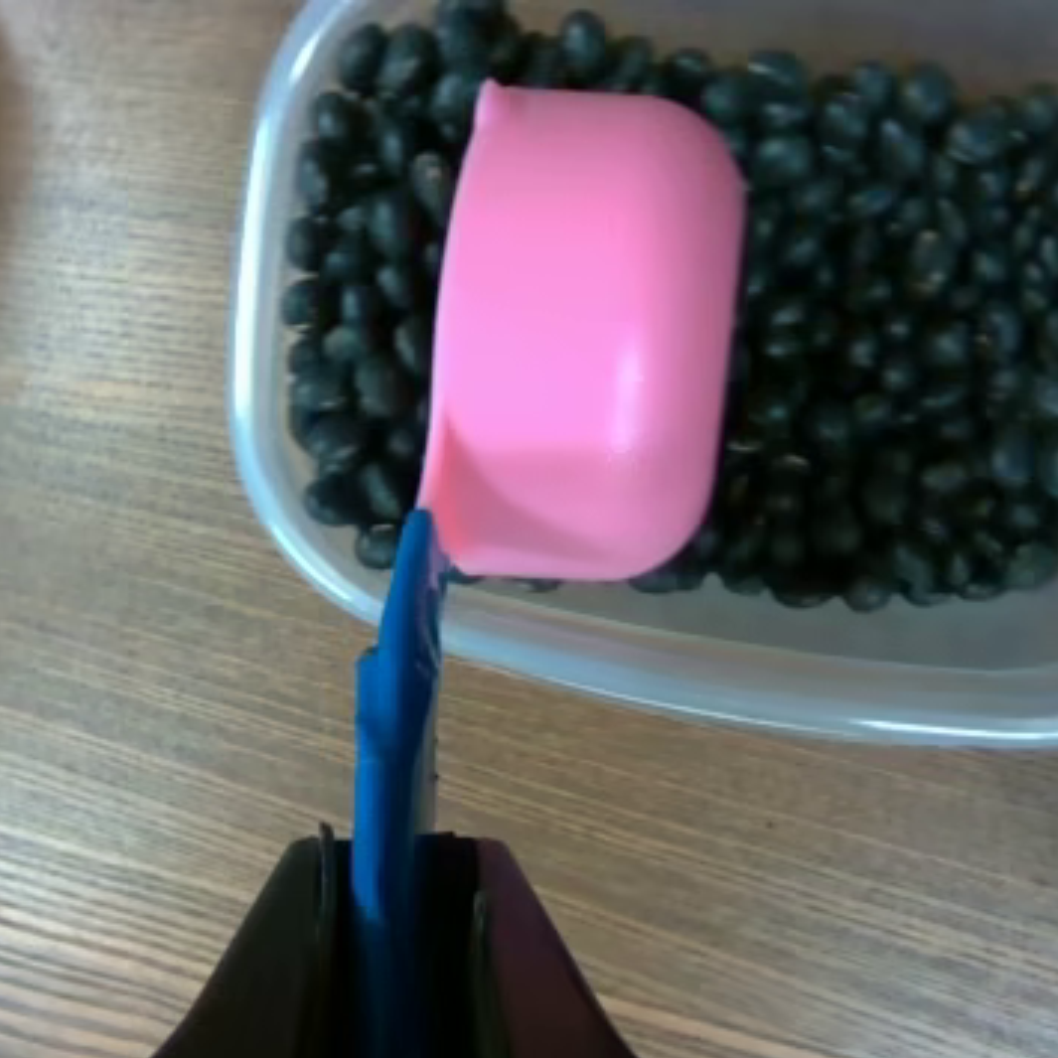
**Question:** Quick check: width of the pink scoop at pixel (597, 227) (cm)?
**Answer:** 4 centimeters

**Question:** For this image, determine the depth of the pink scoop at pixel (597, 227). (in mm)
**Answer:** 127 millimeters

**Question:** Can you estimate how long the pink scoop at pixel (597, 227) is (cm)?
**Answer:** 7 centimeters

